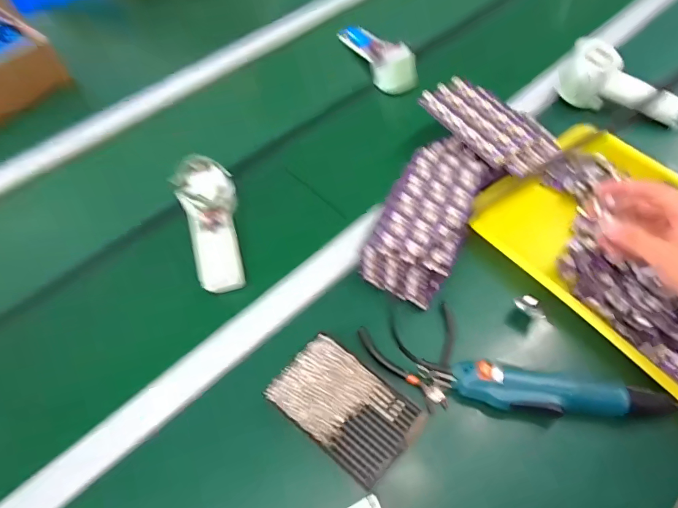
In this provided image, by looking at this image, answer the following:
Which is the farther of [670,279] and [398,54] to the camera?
[398,54]

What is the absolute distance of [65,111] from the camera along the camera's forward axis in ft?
2.791

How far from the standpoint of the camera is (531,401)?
34.4 cm

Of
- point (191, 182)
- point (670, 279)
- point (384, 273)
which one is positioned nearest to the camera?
point (670, 279)

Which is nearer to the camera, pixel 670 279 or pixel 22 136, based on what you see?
pixel 670 279

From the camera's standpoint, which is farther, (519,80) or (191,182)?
(519,80)

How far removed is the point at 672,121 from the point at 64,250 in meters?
0.973

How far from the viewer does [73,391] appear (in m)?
0.697

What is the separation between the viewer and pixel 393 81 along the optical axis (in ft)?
2.186

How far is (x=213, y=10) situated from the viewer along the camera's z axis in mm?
1034

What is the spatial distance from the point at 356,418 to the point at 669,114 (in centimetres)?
58.6

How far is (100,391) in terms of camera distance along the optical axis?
2.420 feet

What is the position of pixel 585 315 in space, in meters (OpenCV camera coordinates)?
(0.260, 0.064, 0.387)

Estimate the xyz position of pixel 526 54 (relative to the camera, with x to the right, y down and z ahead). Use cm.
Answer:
(41.4, -43.2, 87.0)

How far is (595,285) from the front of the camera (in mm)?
413

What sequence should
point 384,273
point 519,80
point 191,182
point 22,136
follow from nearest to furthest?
point 384,273
point 191,182
point 22,136
point 519,80

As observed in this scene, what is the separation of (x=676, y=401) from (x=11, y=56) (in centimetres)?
105.2

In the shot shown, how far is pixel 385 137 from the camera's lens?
644 mm

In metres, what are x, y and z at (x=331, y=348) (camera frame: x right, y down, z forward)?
(-0.005, 0.099, 0.409)

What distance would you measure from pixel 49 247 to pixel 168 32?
1.884ft

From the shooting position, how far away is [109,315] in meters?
0.796

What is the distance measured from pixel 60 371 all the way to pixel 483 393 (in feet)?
2.177

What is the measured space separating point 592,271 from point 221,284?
0.428 meters
